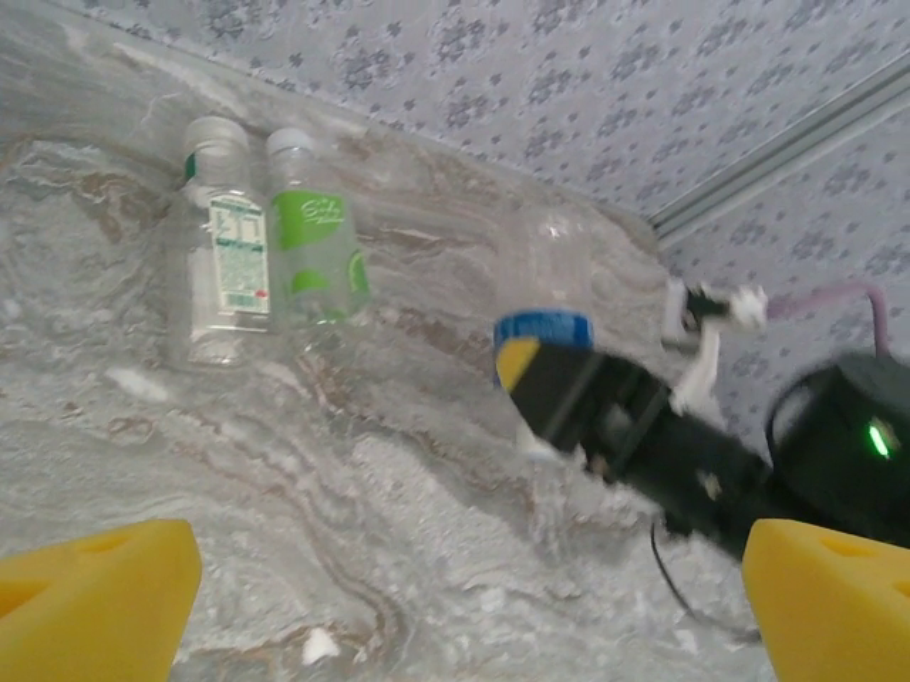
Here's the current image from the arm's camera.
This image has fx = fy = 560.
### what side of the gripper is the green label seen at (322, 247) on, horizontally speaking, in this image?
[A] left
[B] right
A

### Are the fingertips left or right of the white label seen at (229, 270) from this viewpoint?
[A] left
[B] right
B

